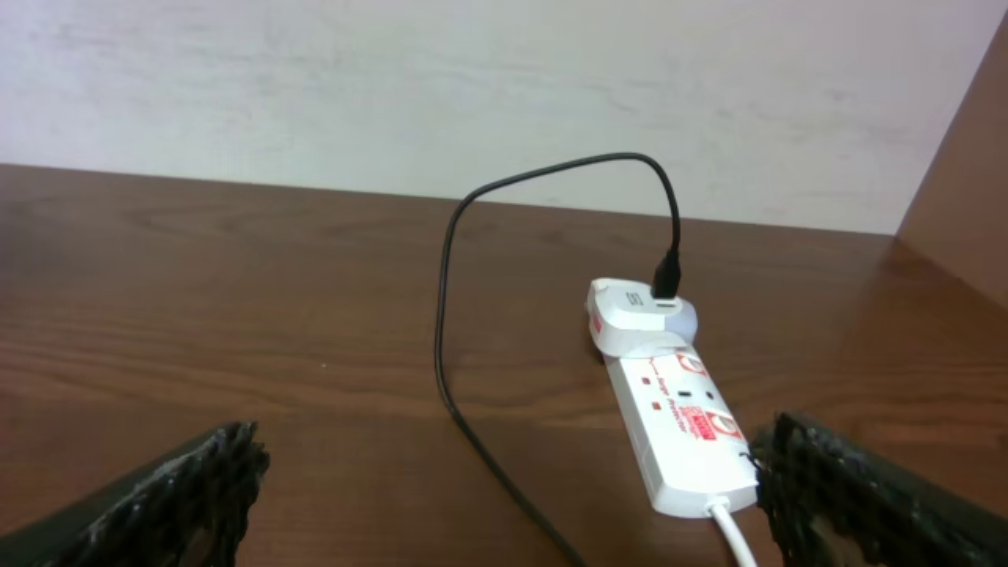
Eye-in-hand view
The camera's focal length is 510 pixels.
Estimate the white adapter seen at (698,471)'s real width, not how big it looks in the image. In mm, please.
roughly 60 millimetres
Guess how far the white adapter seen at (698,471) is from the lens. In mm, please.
Estimated at 268 millimetres.
